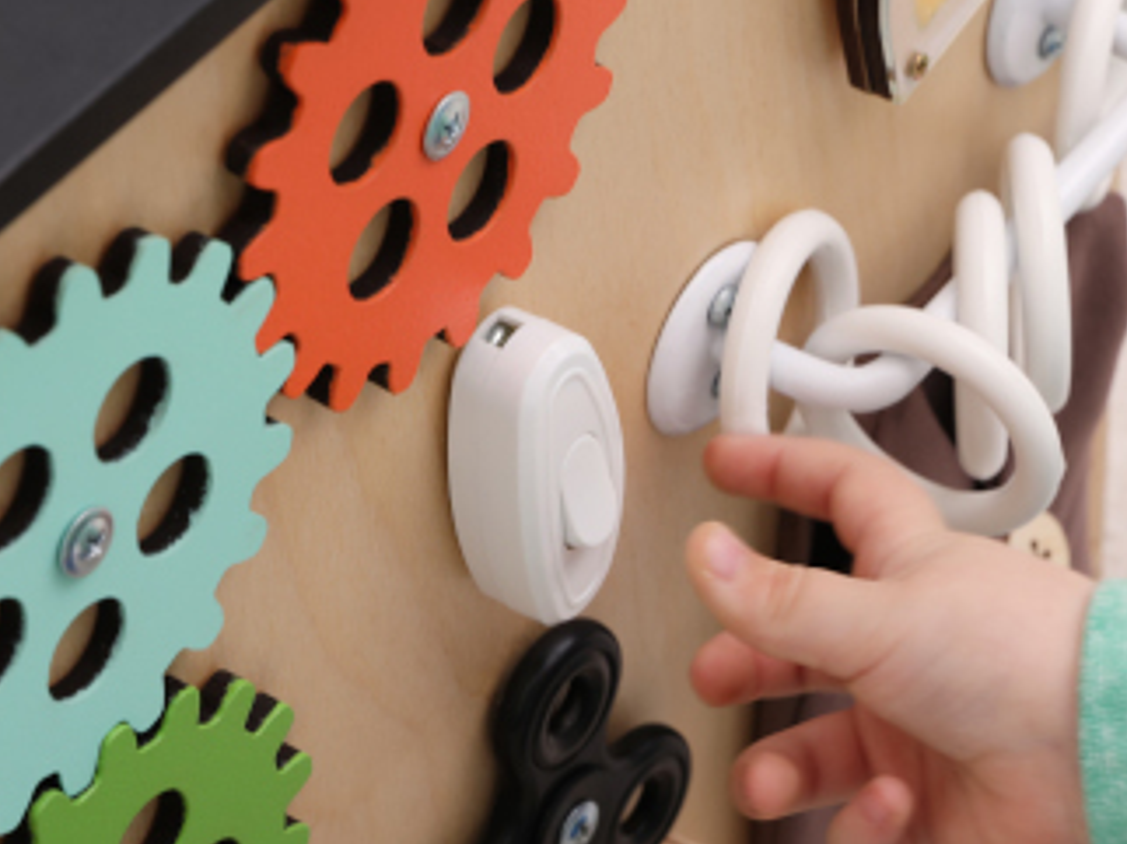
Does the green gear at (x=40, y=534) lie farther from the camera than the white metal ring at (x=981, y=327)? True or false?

false

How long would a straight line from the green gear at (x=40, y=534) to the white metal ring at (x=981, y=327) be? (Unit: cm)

21.1

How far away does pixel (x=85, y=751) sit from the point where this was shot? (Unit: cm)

56.1

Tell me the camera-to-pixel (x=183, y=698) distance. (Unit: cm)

57.6

